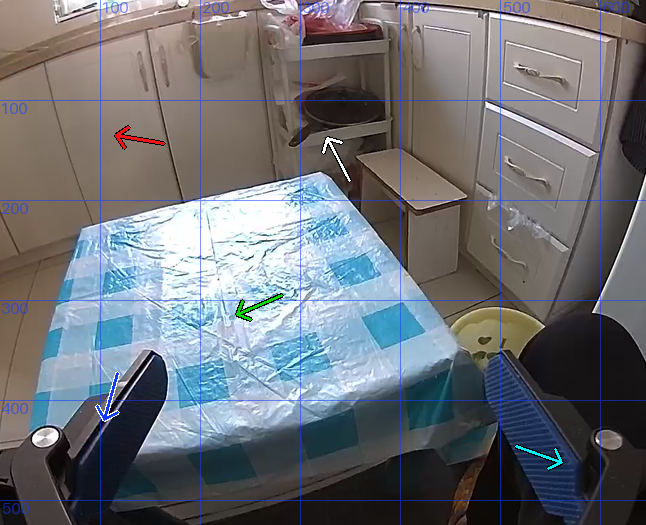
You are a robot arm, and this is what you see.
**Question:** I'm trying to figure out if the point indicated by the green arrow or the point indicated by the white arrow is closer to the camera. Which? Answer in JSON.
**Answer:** {"value": "point indicated by the green arrow"}

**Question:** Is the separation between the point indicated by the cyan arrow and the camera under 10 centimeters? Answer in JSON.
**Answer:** {"value": true}

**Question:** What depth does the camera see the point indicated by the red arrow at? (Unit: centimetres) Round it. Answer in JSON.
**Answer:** {"value_cm": 117}

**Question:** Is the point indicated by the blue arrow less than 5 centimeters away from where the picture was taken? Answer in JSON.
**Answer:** {"value": false}

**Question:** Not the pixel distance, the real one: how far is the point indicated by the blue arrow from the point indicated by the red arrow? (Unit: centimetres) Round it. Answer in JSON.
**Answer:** {"value_cm": 136}

